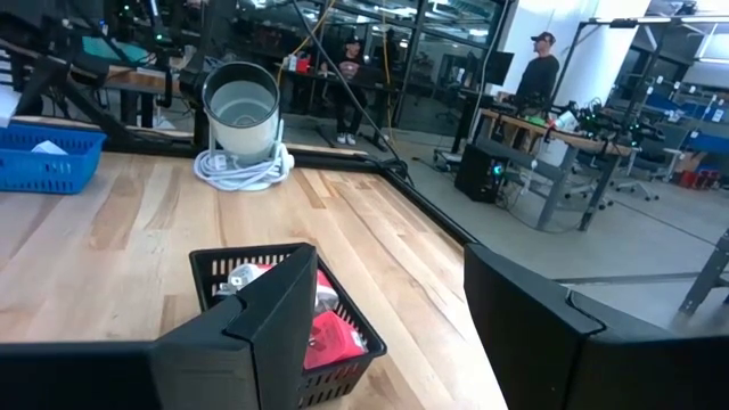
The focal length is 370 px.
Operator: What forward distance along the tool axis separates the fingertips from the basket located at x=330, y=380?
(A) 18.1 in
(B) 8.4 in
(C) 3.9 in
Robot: C
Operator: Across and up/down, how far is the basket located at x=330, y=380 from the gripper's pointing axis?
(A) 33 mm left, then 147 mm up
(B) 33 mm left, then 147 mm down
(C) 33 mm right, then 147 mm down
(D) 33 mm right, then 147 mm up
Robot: B
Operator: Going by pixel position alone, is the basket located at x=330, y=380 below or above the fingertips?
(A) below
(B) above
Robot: A
